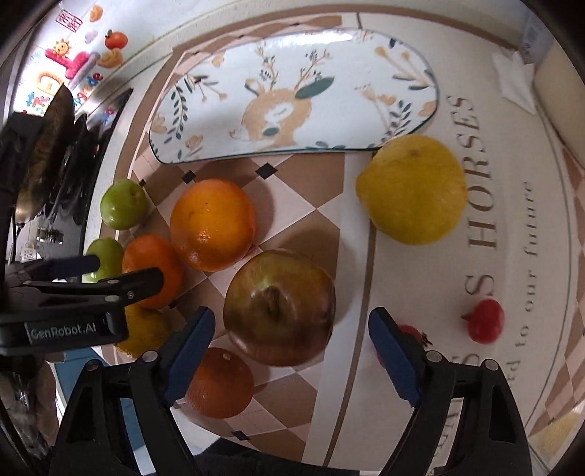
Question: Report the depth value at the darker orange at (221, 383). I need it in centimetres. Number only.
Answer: 12.1

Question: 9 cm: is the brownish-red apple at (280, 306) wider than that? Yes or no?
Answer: no

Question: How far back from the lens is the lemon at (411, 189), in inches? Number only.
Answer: 3.5

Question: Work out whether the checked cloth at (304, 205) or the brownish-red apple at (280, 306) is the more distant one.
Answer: checked cloth

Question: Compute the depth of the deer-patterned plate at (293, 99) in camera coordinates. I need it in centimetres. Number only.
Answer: 16.5

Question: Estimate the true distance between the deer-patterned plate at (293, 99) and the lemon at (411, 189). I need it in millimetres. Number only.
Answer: 138

